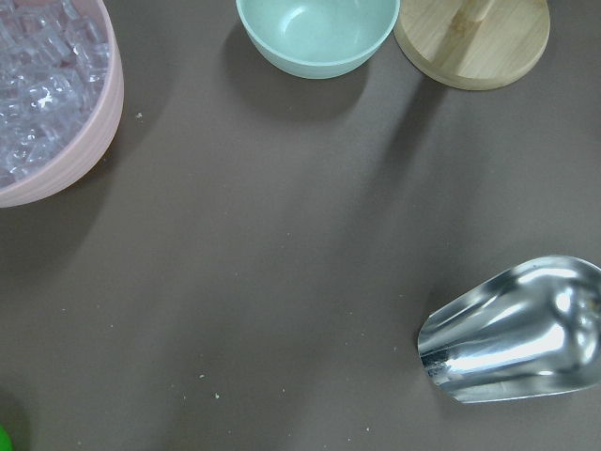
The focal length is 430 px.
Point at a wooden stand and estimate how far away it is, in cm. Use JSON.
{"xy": [474, 38], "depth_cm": 40.2}
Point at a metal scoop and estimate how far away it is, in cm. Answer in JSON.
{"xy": [512, 339], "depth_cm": 33.3}
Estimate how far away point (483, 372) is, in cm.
33.1
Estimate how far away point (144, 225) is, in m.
0.365
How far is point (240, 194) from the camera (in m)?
0.373
